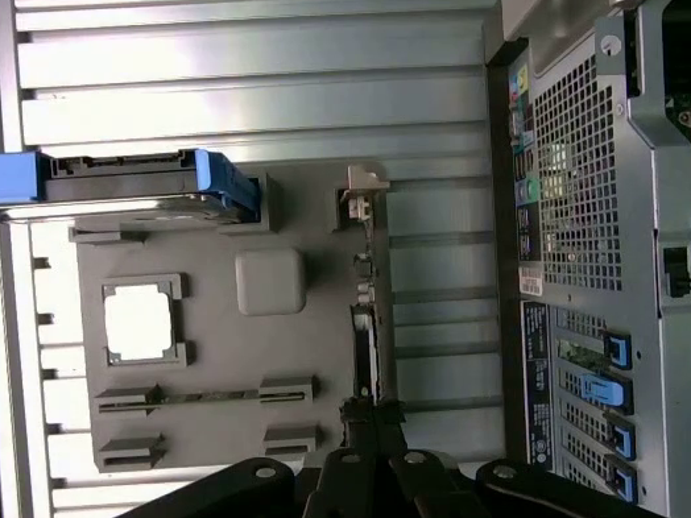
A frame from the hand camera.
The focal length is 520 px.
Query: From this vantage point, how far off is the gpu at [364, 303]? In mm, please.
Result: 301 millimeters
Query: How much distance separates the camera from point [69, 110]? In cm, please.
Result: 37.0 centimeters
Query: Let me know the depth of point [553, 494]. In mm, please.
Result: 95 millimeters
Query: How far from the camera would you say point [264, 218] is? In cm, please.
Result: 32.7 centimeters
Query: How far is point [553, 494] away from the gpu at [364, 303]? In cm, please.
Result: 20.9 centimeters
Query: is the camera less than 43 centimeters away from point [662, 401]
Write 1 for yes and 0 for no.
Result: 1
